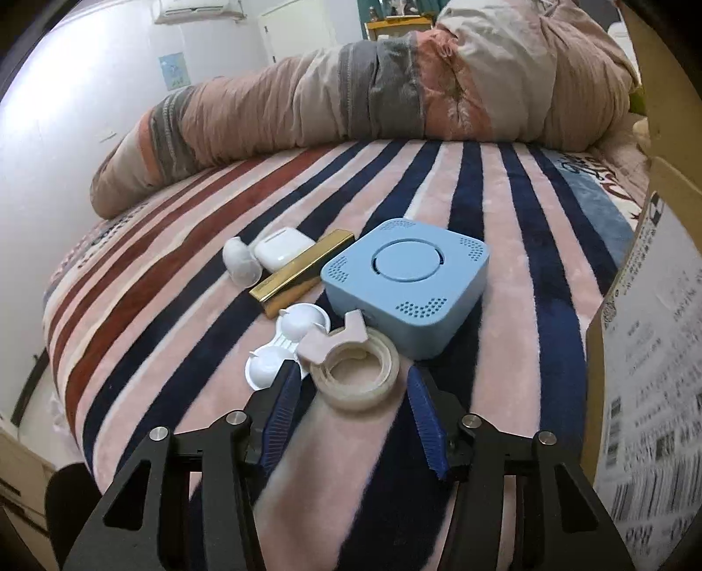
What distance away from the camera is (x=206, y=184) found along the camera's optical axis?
48.5 cm

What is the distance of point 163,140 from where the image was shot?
1.669ft

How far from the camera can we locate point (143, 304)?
215 mm

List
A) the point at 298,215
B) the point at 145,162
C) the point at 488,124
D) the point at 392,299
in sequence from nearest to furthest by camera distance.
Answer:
the point at 392,299 < the point at 298,215 < the point at 488,124 < the point at 145,162

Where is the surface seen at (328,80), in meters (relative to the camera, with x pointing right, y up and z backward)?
(-0.040, 0.410, -0.384)

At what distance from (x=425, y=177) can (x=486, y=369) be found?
0.265 metres

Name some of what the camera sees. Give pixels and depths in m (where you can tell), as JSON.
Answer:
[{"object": "tape roll", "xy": [356, 378], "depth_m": 0.129}, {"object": "pale blue square plastic box", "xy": [408, 286], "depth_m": 0.135}, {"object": "gold rectangular tube", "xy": [303, 272], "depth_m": 0.183}, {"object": "brown cardboard box", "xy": [650, 352]}, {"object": "striped plush bed", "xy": [518, 246], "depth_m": 0.182}]

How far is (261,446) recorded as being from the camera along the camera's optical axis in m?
0.067

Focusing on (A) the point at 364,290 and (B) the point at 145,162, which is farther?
(B) the point at 145,162

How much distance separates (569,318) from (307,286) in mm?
177

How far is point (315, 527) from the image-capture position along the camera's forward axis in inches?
3.15

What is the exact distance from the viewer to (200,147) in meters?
0.532

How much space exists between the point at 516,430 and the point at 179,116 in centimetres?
82.5

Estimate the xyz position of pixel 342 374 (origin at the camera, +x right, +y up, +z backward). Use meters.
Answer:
(-0.003, -0.037, -0.130)

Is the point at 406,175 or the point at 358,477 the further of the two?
the point at 406,175

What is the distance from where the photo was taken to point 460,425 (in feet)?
0.233

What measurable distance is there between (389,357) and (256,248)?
153 millimetres

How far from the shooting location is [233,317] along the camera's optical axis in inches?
7.11
